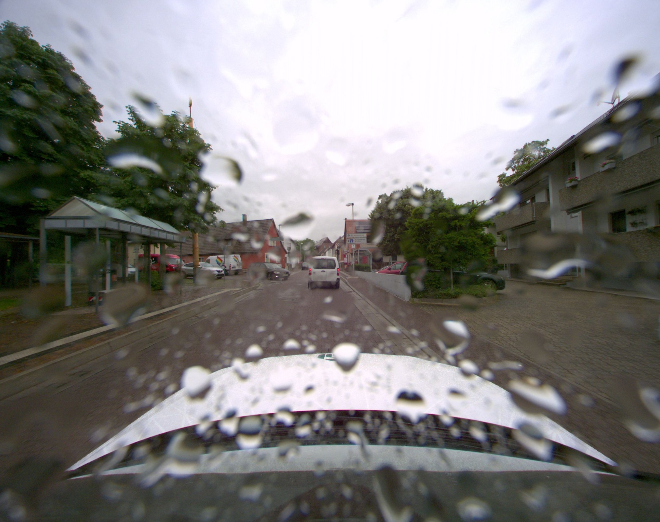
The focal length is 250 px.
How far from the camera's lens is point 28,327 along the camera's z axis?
17.2 feet

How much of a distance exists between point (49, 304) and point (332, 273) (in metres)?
10.6

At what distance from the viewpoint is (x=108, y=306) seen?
311 inches

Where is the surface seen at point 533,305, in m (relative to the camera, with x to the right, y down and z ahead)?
(6.13, 1.39, 7.60)

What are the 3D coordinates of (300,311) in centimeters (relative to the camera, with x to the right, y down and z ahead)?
(-103, 152, 737)

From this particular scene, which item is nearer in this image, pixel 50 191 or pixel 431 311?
pixel 431 311

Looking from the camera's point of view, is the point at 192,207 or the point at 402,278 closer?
the point at 402,278

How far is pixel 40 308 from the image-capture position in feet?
24.2

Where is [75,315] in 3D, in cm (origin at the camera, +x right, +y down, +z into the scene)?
(-676, 144, 644)

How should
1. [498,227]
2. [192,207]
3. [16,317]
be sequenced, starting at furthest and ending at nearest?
1. [498,227]
2. [192,207]
3. [16,317]

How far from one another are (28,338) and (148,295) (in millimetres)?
6193

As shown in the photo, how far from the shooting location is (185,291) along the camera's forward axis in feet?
37.8

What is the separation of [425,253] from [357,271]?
1114 centimetres

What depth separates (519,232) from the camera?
21.3 metres

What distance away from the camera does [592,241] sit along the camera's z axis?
11.2m

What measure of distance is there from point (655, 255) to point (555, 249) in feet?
24.5

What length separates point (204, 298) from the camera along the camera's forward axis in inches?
369

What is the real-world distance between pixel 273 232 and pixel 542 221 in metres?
31.5

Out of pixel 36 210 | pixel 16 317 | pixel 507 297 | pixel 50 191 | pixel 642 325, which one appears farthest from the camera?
pixel 36 210

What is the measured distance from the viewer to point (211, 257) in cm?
3066

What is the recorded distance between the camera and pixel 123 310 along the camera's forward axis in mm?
7137

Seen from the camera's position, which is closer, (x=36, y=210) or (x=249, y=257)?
(x=36, y=210)

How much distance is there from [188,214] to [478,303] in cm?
1263
